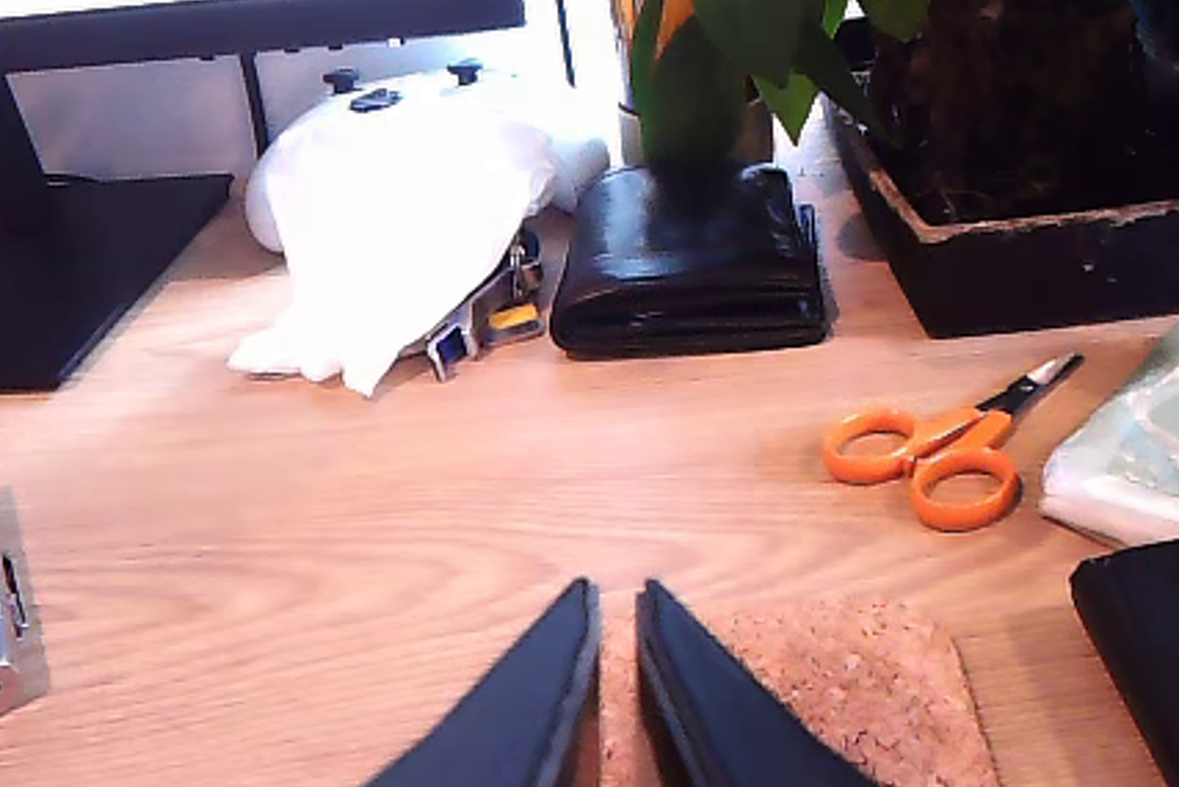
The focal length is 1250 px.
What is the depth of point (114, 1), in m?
0.419
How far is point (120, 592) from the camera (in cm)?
35.7
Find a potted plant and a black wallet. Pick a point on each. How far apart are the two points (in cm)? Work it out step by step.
Potted plant: pixel (1061, 214), depth ~ 38.6 cm
Black wallet: pixel (688, 271), depth ~ 42.3 cm
Offset across the image ~ 11.2 cm
Depth offset = 42.3 - 38.6 = 3.7 cm
Distance = sqrt(offset across the image**2 + depth offset**2) = sqrt(11.2**2 + 3.7**2) = 11.8 cm
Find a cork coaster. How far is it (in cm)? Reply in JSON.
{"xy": [868, 716], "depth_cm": 27.6}
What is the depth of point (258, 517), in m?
0.378
